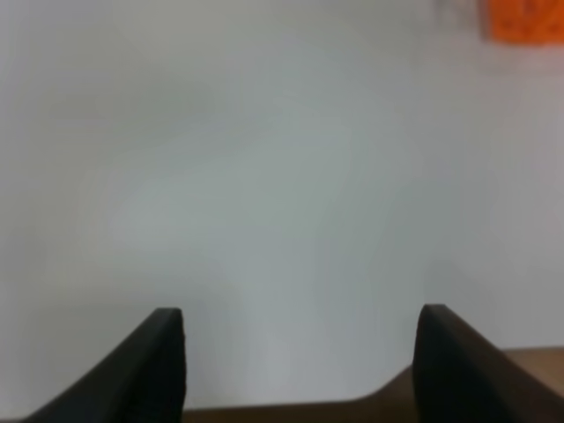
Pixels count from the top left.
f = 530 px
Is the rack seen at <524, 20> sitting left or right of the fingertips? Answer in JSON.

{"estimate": "right"}

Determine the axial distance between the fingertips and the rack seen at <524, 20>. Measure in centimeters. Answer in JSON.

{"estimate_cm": 31.5}

